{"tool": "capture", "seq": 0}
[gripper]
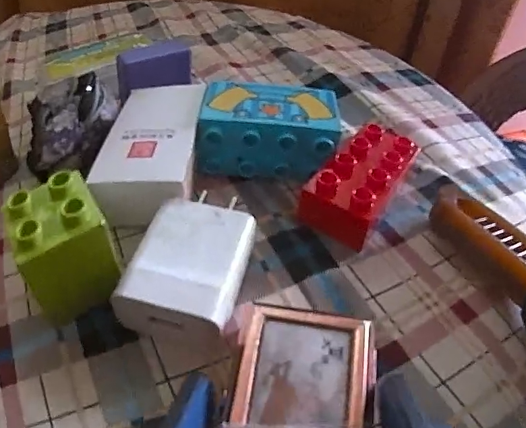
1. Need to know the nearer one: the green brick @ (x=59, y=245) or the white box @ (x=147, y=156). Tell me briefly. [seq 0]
The closer one is the green brick.
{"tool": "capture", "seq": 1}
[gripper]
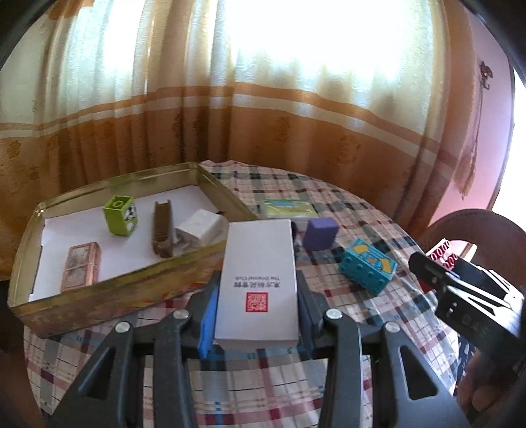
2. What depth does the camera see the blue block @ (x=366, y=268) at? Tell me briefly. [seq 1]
I'd say 197 millimeters.
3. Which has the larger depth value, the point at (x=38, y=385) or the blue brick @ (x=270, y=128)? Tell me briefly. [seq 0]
Probably the blue brick @ (x=270, y=128).
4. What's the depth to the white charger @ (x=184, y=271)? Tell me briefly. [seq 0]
Around 130 millimeters.
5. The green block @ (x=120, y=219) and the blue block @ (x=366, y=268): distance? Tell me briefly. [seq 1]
The distance is about 290 millimeters.
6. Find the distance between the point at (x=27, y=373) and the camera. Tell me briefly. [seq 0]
118 millimeters.
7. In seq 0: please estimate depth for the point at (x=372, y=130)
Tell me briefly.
195 millimeters, roughly.
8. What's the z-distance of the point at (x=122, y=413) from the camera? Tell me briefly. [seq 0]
Somewhere near 113 millimeters.
